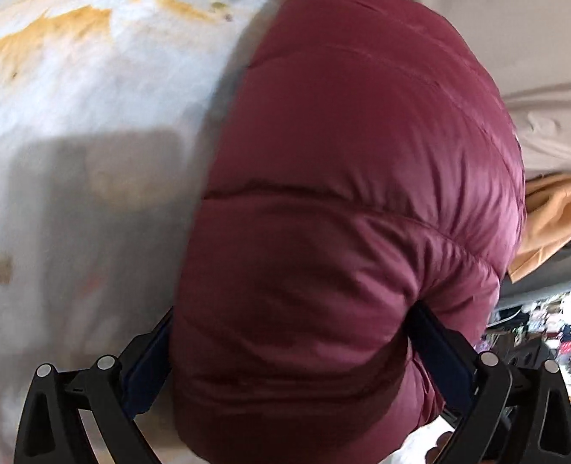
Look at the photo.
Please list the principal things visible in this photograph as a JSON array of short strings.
["maroon quilted padded item", "black gripper fingers", "pale mottled surface", "tan fabric", "light grey or beige fabric", "patterned multicoloured material"]
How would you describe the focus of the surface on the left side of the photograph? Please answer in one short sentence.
The surface on the left side appears soft and blurred.
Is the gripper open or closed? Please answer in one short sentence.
The gripper is open, with its two fingers spread apart.
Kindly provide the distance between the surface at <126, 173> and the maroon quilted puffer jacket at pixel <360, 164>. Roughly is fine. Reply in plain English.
Straight line: 9 centimeters.
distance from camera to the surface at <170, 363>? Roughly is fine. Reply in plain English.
Around 9 centimeters.
